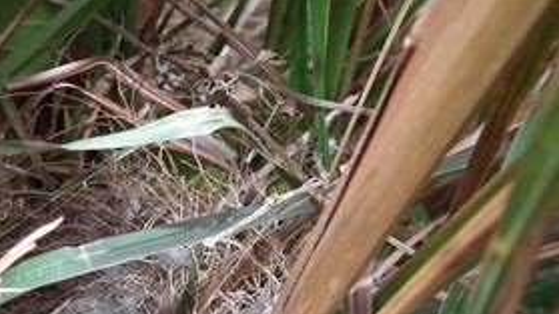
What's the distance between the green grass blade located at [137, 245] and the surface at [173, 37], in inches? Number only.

4.0

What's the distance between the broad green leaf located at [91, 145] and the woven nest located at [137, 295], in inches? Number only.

4.1

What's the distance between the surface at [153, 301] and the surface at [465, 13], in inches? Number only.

8.7

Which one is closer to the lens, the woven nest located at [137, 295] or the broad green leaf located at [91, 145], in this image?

broad green leaf

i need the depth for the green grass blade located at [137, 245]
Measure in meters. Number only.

0.379

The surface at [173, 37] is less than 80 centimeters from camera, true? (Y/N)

Y

